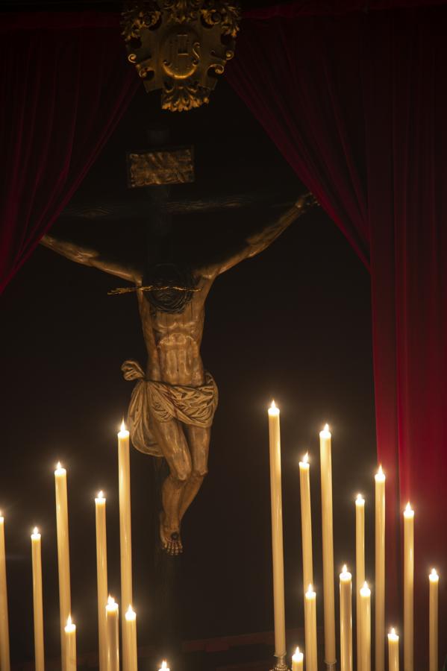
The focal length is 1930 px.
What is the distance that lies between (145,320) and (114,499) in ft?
3.22

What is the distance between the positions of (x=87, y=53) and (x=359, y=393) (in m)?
1.84

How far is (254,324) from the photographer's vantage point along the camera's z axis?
7.29m

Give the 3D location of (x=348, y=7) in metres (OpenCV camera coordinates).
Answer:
(0.42, -1.09, 6.38)

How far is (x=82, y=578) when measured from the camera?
7.34m

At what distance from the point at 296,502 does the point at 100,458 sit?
31.8 inches

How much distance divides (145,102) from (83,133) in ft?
1.94

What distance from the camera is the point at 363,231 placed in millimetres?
6633

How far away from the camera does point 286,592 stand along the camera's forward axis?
24.8 feet

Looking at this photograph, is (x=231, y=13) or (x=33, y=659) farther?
(x=33, y=659)

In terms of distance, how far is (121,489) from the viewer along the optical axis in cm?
527

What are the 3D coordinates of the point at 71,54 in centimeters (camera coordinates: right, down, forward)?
(-50, -92, 630)

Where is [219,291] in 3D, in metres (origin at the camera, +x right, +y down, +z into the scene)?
(-0.01, -0.16, 7.25)

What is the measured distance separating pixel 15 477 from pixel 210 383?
928 millimetres

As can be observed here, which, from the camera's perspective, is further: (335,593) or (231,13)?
(335,593)

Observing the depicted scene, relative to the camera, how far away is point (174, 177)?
6.43 meters

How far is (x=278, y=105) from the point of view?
6422 mm

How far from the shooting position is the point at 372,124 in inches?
256

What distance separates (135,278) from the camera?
656 centimetres

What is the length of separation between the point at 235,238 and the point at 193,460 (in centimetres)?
82
